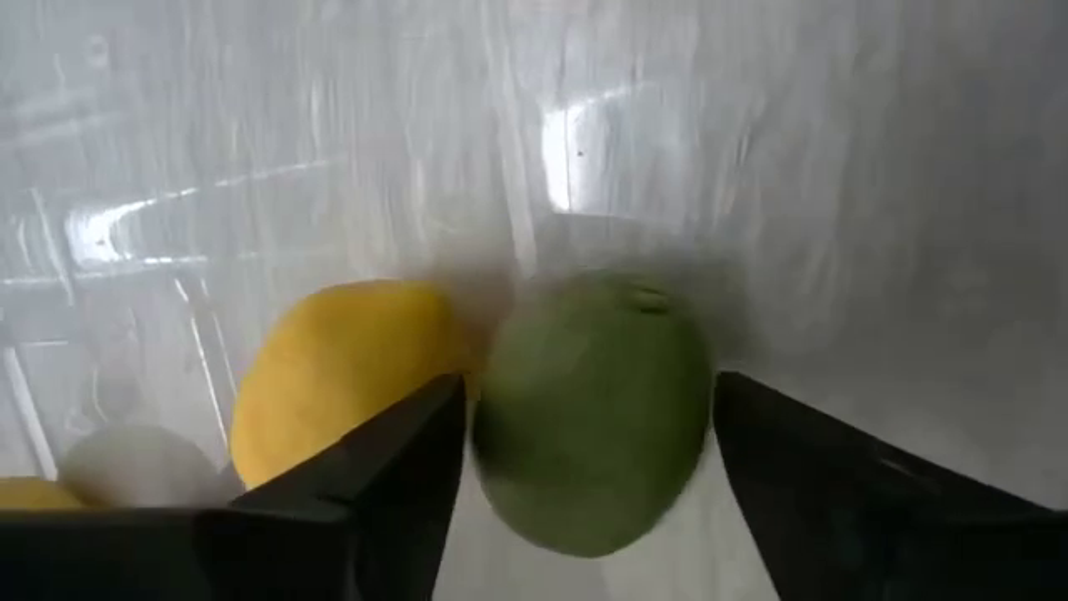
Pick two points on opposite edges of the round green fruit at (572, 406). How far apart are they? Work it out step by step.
Physical span ~ 4.2 cm
Edges: (482, 384), (704, 439)
Span in pixels = sqrt((704 - 482)**2 + (439 - 384)**2) = 229 px
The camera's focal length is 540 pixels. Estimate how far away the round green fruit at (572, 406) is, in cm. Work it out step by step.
Depth = focal length * physical span / span in pixels = 540 * 4.2 / 229 = 9.9 cm
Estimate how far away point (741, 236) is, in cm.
11.4
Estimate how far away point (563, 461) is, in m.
0.092
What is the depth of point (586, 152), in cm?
12.1
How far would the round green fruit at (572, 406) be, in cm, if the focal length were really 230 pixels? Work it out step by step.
Depth = focal length * physical span / span in pixels = 230 * 4.2 / 229 = 4.2 cm
